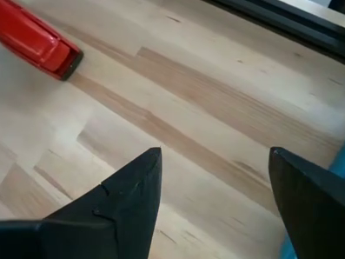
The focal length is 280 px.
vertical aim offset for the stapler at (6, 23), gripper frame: 1.6 inches up
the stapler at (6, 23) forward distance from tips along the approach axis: 6.9 inches
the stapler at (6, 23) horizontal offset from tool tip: 7.3 inches left
